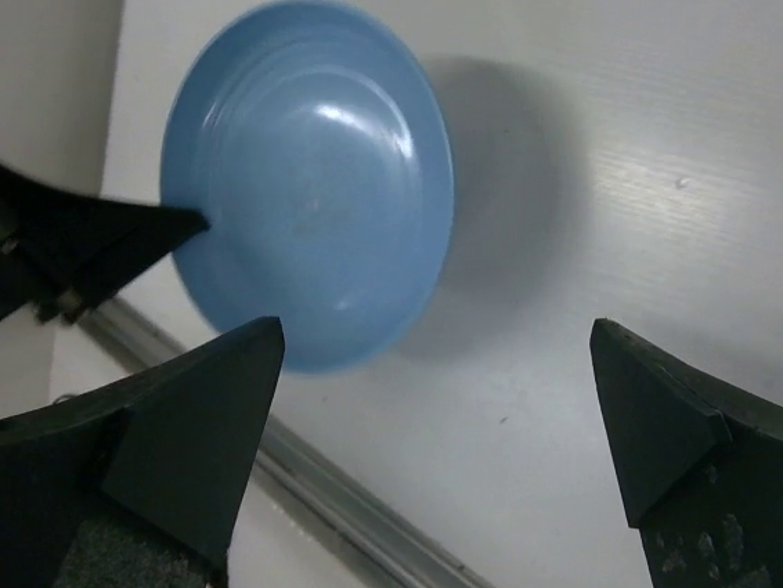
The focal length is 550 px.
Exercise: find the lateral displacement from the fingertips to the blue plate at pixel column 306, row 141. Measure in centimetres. About 8.1 centimetres left, I think.
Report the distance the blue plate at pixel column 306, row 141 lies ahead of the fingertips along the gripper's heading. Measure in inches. About 6.7 inches, forward only.
